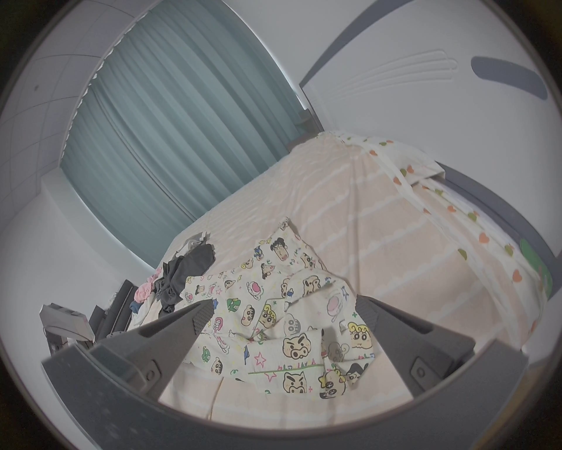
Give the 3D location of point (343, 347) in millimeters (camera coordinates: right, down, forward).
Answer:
(96, 187, 181)

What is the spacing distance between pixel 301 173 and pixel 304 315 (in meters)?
0.449

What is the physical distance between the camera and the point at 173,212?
5.479 feet

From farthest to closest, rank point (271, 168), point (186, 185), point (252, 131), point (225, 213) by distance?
point (186, 185), point (252, 131), point (271, 168), point (225, 213)

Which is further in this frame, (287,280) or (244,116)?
(244,116)

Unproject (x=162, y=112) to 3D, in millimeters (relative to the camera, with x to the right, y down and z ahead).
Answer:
(-1177, -1117, 1036)

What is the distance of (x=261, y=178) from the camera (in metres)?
1.152

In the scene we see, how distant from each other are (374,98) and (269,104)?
1.209 meters

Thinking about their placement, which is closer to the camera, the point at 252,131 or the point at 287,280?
the point at 287,280

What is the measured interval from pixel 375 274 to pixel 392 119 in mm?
469

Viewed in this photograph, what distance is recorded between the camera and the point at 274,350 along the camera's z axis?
0.212 m

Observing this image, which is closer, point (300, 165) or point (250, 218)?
point (300, 165)

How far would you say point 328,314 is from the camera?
9.33 inches

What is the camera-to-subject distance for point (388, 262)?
223mm

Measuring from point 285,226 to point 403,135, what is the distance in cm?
46.3

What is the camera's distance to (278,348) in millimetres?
211

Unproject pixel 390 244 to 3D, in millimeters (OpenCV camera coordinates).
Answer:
(201, 35, 238)

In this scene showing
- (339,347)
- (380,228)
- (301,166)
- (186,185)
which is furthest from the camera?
(186,185)

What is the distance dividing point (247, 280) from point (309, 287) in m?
0.208

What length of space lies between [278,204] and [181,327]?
560 millimetres

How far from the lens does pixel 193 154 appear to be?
1342 mm

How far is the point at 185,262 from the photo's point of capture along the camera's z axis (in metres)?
0.643

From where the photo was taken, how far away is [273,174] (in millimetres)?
1024
